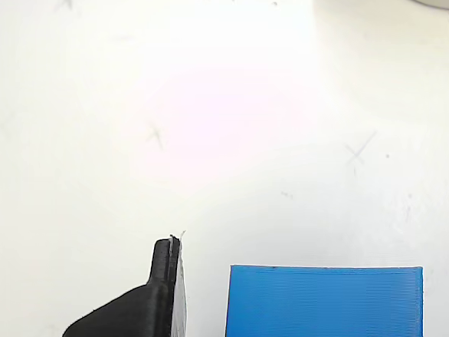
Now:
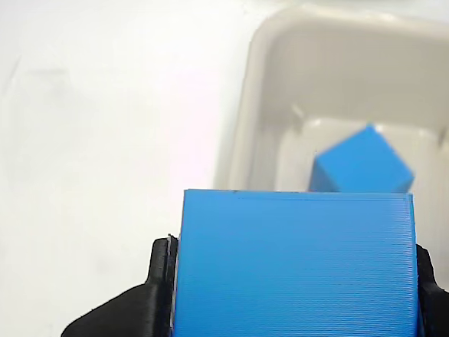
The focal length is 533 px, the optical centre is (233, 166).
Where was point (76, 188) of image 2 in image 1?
out of view
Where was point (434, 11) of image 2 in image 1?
out of view
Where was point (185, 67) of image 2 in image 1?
out of view
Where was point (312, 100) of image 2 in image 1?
out of view
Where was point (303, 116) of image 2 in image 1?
out of view
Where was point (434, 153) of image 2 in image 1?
out of view
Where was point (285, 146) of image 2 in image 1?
out of view
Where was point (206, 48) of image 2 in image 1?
out of view
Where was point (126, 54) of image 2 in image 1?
out of view
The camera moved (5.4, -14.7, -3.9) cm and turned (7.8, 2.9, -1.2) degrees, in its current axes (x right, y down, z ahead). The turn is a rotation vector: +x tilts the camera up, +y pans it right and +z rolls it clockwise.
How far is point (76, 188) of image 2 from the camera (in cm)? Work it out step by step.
Match in image 1: out of view, so can't triangulate
Depth ≈ 37.9 cm
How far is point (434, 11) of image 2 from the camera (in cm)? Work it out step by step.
Match in image 1: out of view, so can't triangulate
Depth ≈ 48.0 cm
